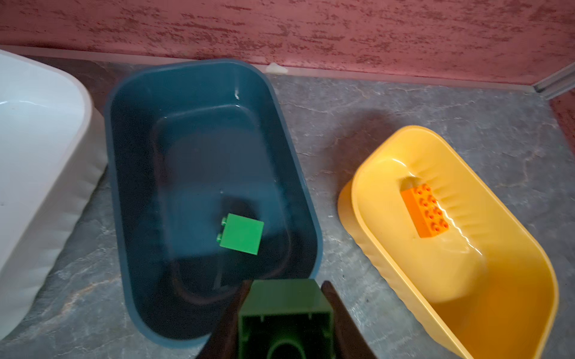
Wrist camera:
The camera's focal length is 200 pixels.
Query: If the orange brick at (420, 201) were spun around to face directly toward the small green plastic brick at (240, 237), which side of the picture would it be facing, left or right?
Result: Left.
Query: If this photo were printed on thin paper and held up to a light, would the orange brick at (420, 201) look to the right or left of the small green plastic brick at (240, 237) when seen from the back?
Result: Left.
